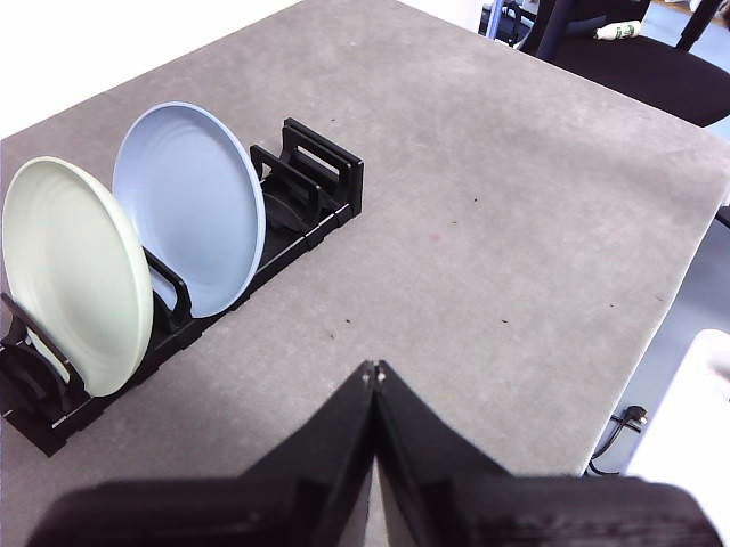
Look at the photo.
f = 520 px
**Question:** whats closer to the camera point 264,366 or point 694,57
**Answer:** point 264,366

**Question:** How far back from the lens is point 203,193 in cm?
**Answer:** 49.1 centimeters

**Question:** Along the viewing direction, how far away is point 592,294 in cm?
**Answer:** 57.0 centimeters

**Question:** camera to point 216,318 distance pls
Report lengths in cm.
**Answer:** 52.0 centimeters

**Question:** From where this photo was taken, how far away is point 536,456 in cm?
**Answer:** 45.4 centimeters

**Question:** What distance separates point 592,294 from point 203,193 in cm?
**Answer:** 42.0 centimeters

